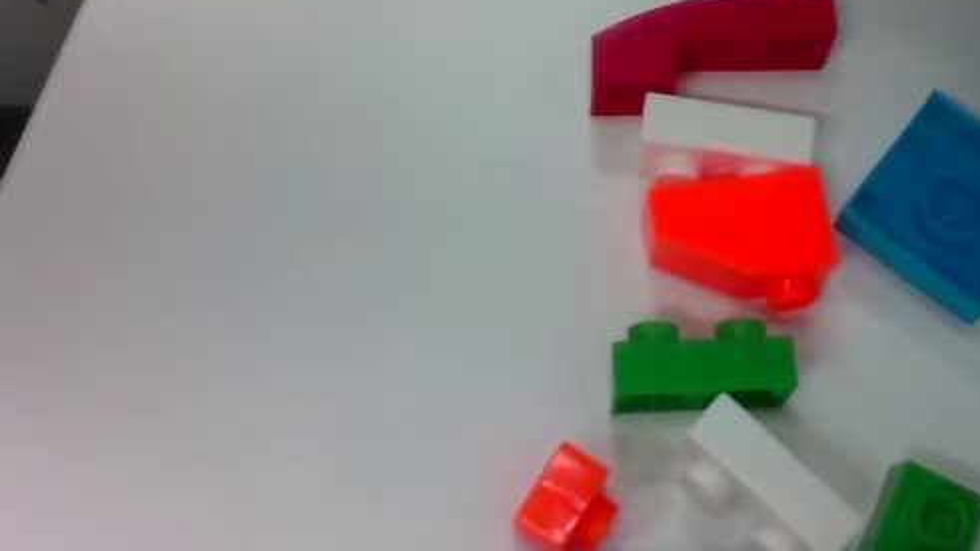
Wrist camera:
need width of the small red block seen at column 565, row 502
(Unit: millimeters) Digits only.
14

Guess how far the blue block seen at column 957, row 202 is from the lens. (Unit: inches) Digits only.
8.8

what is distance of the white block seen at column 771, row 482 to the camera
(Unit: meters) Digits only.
0.199

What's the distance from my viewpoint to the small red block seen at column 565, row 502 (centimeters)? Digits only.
19.6

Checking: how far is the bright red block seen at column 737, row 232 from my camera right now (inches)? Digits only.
8.4

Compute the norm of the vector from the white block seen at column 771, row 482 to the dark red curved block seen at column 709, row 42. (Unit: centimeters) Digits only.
8.3

